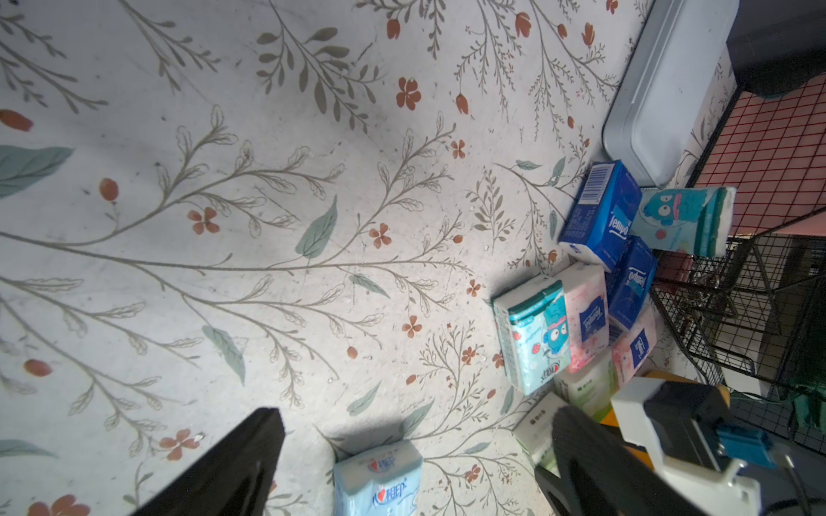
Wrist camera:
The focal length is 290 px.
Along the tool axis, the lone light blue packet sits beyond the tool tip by 3.1 centimeters.
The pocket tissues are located 20.2 centimeters from the end effector's fingertips.
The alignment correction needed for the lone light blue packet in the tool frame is 2.0 centimeters left and 9.5 centimeters down.
